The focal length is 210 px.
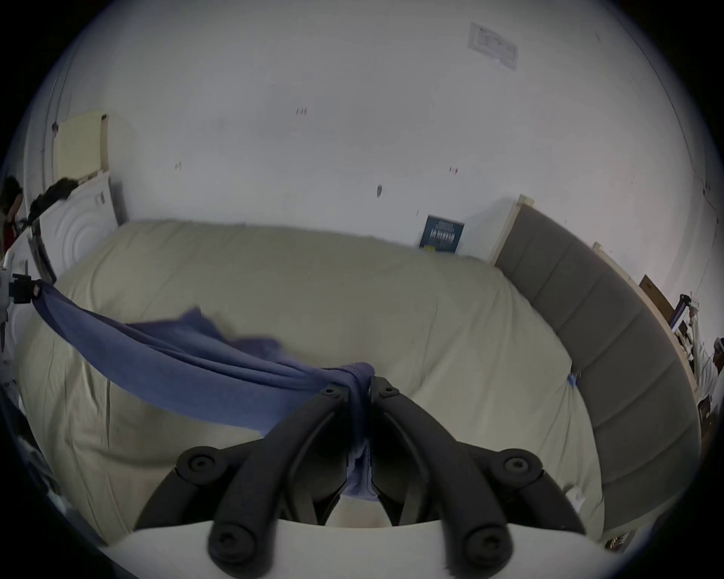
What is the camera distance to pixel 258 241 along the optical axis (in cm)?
64.5

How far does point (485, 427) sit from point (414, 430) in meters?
0.349

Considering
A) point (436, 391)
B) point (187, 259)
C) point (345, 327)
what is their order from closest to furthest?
point (436, 391), point (345, 327), point (187, 259)

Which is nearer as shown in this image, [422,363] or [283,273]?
[422,363]

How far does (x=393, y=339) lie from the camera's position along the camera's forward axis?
1.378 feet

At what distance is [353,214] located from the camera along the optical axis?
2.804 ft

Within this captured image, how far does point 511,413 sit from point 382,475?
38.7 cm

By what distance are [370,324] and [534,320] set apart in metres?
0.501

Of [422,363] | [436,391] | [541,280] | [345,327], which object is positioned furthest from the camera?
[541,280]

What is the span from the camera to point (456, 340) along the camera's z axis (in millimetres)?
435

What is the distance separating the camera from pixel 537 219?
0.588 meters

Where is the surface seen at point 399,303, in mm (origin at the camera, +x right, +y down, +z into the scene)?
(91, 32, 513)

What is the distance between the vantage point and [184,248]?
1.791 feet

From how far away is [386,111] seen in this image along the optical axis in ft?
1.952

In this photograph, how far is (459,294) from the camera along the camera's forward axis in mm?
579

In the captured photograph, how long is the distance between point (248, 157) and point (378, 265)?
0.701m

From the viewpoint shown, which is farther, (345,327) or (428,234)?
(428,234)

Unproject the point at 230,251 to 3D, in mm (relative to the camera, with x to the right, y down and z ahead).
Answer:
(-405, -117, 573)

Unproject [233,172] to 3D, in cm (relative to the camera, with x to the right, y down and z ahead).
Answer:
(-55.7, -50.6, 72.6)

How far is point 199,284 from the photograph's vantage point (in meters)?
0.438

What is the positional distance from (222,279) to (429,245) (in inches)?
32.13

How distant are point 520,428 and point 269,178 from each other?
110.2 centimetres

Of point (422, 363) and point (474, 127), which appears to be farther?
point (474, 127)
